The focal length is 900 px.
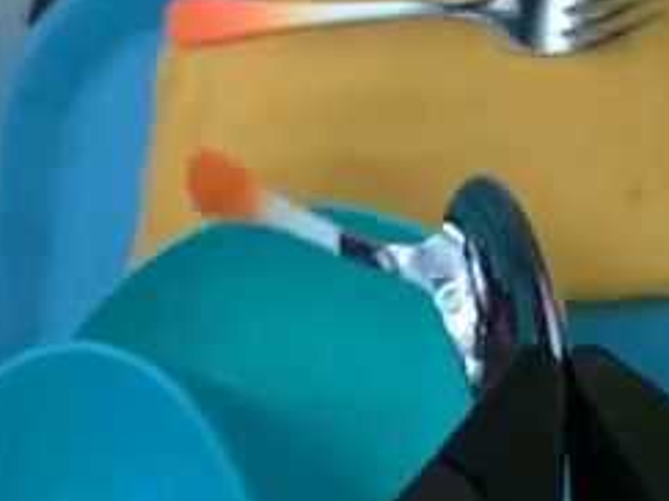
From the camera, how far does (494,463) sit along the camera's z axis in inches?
2.81

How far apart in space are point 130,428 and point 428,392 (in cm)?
8.8

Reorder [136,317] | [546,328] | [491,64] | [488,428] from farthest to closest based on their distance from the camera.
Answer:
[136,317] → [491,64] → [546,328] → [488,428]

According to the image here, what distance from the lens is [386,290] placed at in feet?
0.913

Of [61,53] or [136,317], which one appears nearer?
[136,317]

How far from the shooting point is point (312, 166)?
31.0 cm

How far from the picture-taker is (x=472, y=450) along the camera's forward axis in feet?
0.245

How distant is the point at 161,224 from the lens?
341 millimetres

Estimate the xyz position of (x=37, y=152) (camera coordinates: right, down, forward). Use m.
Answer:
(-0.123, -0.042, 0.395)

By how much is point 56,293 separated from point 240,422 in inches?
7.30

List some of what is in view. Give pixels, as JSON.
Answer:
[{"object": "spoon", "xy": [480, 282]}]

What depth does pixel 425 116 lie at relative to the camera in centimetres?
28.2

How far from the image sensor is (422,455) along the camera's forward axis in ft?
0.873

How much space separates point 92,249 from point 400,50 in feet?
0.533

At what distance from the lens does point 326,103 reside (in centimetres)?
30.8

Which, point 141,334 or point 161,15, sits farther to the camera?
point 161,15

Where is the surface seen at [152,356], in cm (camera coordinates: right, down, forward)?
(-5.9, 3.5, 31.1)

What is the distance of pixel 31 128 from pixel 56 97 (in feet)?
0.053
